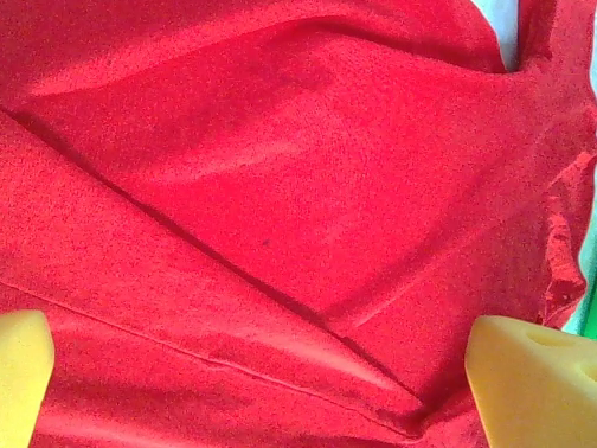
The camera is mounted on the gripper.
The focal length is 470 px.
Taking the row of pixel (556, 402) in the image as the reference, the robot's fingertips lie above it.
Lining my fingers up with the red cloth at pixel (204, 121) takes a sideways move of 2.2 cm left.
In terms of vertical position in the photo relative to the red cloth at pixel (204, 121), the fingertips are further down.
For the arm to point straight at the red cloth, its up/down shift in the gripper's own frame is 0.6 cm up.
